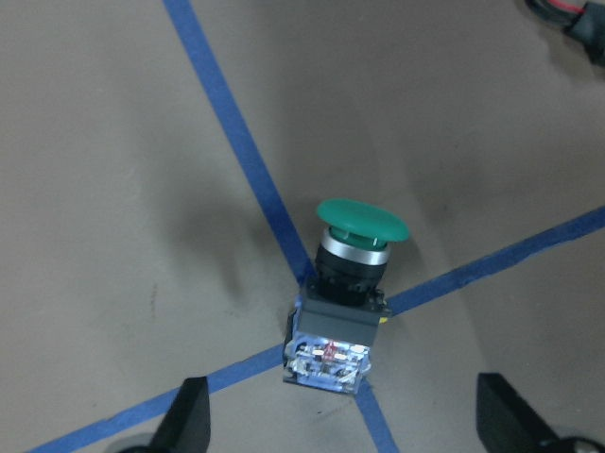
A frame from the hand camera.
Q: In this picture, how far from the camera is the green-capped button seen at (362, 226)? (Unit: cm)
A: Approx. 16.9 cm.
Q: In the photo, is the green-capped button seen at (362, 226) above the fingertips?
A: Yes.
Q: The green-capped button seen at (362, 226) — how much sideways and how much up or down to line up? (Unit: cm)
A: Right: 1.0 cm and up: 5.7 cm.
